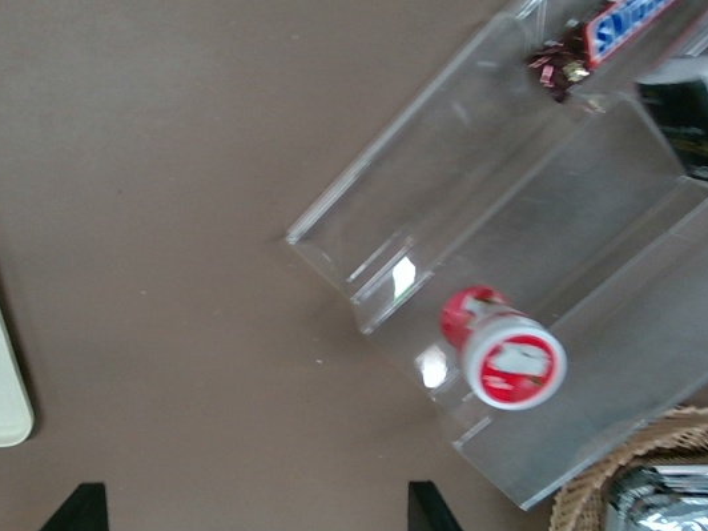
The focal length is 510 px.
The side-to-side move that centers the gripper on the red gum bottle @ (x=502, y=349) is 129 millimeters right.
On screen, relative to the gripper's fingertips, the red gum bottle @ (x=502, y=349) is higher.
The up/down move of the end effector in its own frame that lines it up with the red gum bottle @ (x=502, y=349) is 13 millimeters up.
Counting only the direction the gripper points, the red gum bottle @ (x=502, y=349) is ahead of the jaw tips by 142 millimeters.
